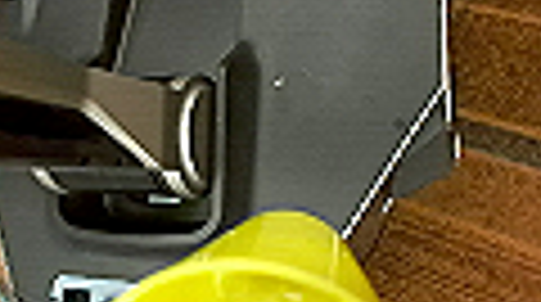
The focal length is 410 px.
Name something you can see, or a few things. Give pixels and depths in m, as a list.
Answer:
- yellow round plastic bowl (250,295): 0.143 m

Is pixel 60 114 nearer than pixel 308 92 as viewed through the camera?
Yes

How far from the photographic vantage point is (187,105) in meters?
0.395

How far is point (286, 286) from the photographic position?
13.8cm

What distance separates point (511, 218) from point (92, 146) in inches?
23.54

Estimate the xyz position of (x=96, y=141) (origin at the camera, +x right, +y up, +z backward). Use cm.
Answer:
(-13.6, 0.7, -33.6)

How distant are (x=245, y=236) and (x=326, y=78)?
0.308m

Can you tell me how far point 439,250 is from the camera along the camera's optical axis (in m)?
0.647

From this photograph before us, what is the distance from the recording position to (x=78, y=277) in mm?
513

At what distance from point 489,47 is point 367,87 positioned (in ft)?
1.181

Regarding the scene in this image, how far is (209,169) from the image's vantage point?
0.426m

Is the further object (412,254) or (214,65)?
(412,254)

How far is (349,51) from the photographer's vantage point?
1.372 ft

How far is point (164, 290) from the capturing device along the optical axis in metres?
0.122

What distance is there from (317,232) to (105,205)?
0.441m

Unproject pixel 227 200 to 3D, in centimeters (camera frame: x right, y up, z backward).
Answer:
(-4.4, -5.2, -43.6)

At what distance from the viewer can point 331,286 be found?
10.2 cm

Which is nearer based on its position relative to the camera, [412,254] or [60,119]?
[60,119]
